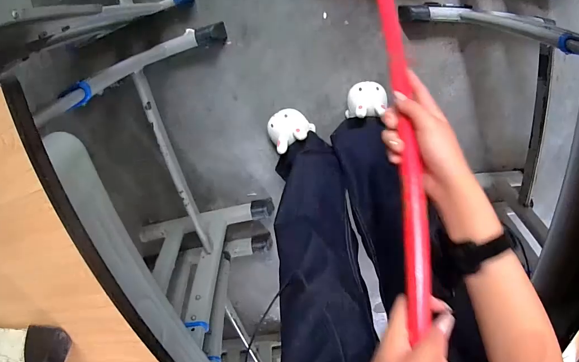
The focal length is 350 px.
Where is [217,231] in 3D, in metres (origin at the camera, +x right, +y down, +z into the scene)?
(-0.200, 0.134, 0.941)

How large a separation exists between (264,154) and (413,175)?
682 mm

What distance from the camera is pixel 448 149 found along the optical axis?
11.78 inches

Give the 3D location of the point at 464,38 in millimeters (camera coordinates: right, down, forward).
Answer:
(447, -410, 797)

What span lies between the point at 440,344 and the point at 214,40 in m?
0.792

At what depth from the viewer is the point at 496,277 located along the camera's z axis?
0.264 meters

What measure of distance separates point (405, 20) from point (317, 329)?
0.732m

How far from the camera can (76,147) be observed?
0.323 m

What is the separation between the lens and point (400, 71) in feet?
1.223

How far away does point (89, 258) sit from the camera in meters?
0.213

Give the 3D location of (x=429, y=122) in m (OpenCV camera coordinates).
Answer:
(0.131, -0.061, 0.312)

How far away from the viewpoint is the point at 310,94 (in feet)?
2.948

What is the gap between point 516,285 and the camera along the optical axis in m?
0.249

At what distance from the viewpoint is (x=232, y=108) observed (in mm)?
903

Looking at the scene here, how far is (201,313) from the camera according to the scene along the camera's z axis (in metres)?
0.704
